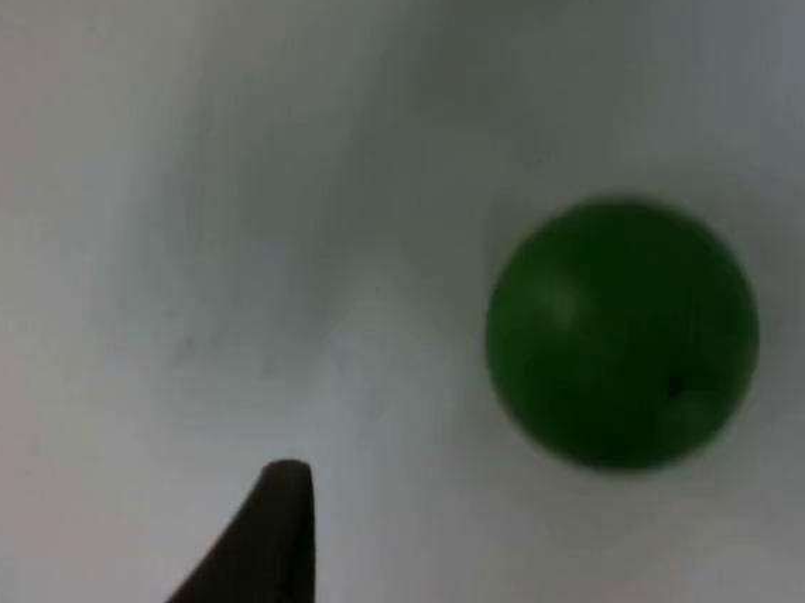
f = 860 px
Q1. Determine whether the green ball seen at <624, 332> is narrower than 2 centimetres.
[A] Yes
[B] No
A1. [B] No

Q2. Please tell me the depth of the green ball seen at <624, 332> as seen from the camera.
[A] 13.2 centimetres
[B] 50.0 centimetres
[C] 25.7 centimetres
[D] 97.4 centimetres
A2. [A] 13.2 centimetres

